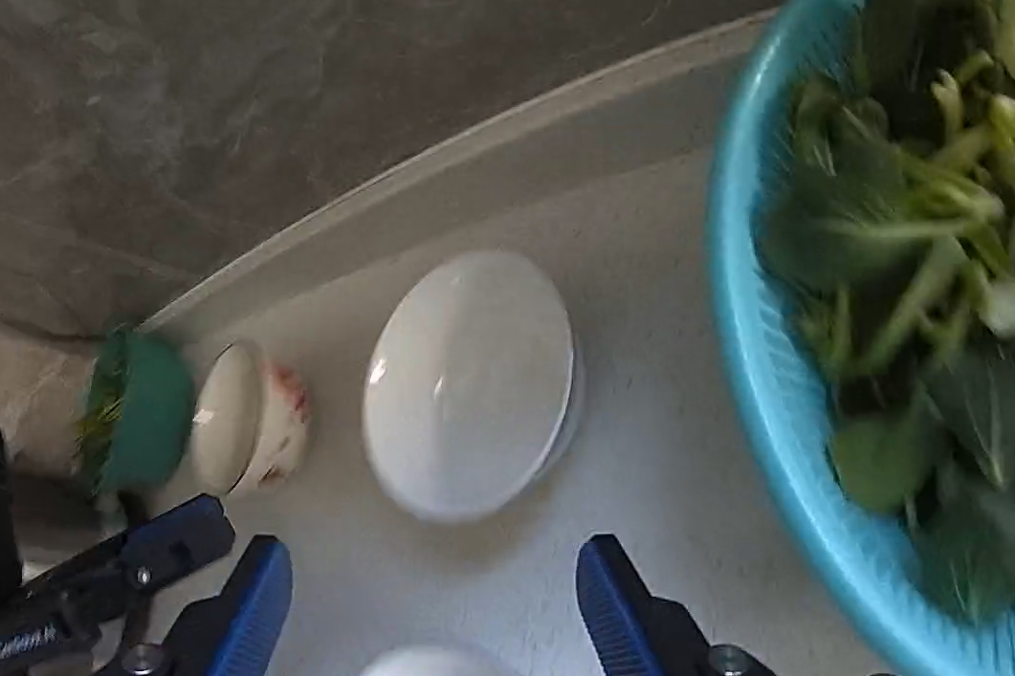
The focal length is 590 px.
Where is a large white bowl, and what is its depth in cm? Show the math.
Position in the image: (473, 368)
Opposite edges: (458, 521), (483, 252)
Apparent span = sqrt((483 - 458)^2 + (521 - 252)^2) = 270 px
Actual span ≈ 14.1 cm
Distance = focal length * actual span / apparent span = 590 * 14.1 / 270 = 30.8 cm
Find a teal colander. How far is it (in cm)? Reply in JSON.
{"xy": [781, 403], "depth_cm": 13.6}
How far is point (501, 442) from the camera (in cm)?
30.0
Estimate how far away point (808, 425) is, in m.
0.134
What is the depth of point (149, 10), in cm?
22.1
